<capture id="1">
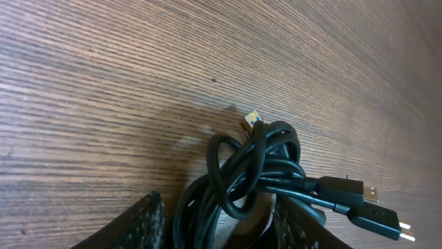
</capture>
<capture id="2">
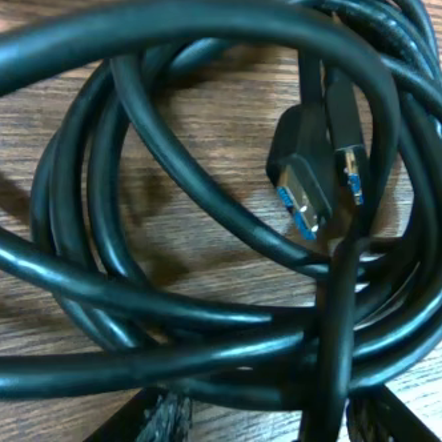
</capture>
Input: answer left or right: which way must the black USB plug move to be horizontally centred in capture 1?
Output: Left
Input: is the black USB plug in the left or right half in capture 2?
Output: Right
